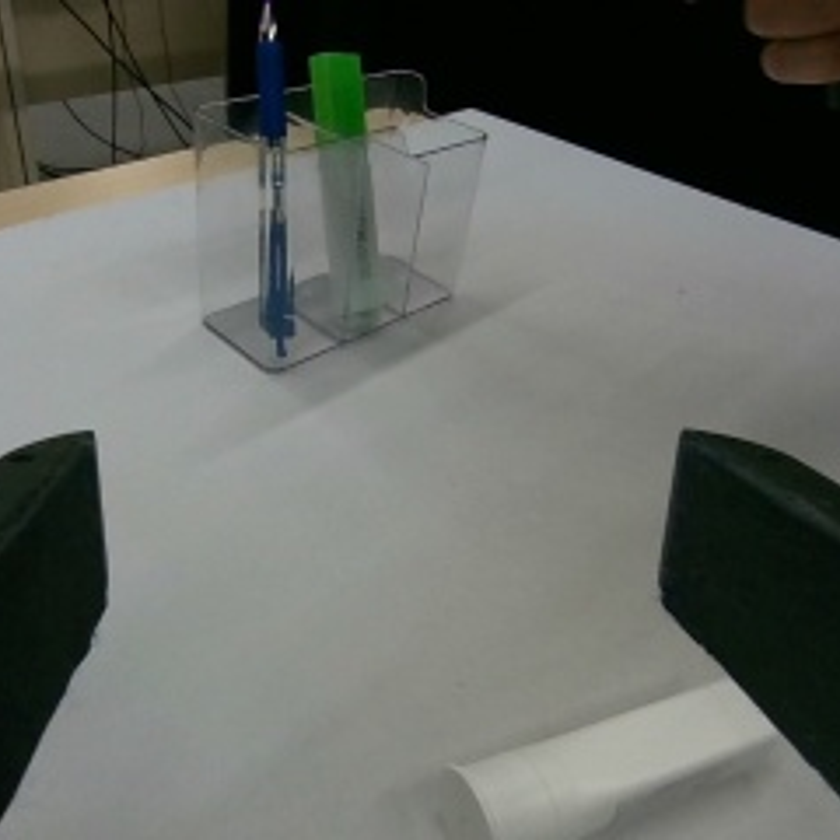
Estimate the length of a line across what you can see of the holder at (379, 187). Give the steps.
Physical size ≈ 13.2 cm
Edges: (201, 244), (473, 196)
Size in pixels = √((473 - 201)² + (244 - 196)²) = 276 px
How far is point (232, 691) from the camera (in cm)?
21.9
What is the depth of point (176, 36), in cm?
165.0
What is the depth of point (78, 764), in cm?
19.9
